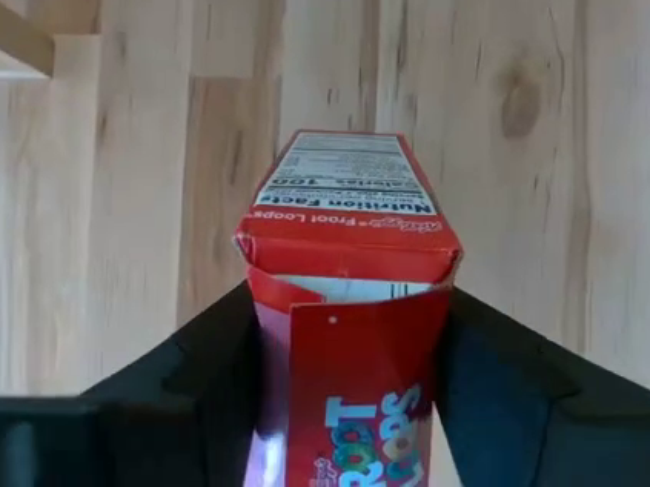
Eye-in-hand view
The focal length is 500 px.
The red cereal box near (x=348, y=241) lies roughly 3.6 cm from the fingertips.
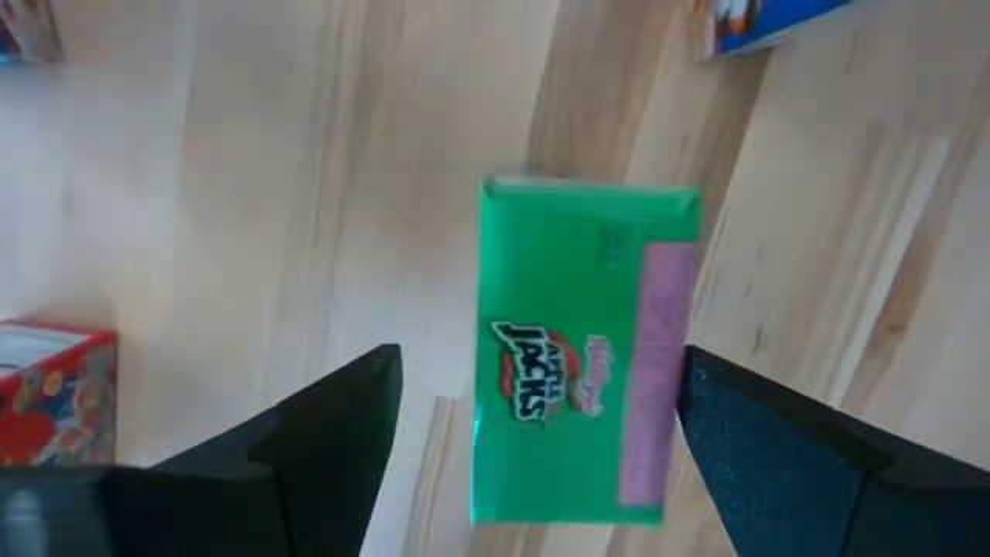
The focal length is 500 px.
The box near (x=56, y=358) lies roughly 19.3 cm from the fingertips.
